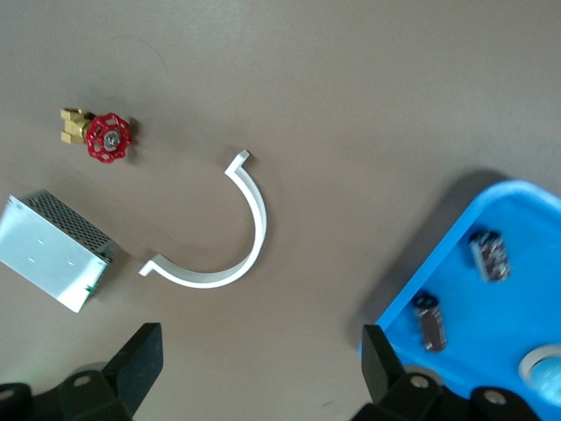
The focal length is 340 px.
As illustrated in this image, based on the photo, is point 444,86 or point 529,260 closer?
point 444,86

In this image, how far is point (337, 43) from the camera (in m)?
0.313

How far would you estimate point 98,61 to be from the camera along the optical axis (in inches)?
13.84

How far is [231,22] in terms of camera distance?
12.59 inches

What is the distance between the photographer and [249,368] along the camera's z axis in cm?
46.8

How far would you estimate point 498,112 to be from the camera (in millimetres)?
313

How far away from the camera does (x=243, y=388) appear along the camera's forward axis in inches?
19.03

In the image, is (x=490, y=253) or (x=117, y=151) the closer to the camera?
(x=490, y=253)

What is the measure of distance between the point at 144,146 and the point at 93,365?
35.9 cm

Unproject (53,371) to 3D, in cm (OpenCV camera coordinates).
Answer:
(-36.1, 24.7, 53.0)

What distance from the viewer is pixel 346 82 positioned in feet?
1.060

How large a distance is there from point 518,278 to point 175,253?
392mm

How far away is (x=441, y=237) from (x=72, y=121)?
41.0 cm

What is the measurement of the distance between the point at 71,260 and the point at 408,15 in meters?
0.442

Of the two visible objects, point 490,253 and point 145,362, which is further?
point 490,253

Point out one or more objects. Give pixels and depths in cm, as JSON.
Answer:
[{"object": "capacitors", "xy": [429, 321], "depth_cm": 36.7}, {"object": "metal box", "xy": [53, 252], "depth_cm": 40.0}, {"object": "red valve", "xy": [105, 139], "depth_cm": 33.8}]

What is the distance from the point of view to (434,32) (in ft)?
0.979

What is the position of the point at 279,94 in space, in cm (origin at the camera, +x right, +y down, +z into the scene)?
(-0.4, -11.9, 33.6)
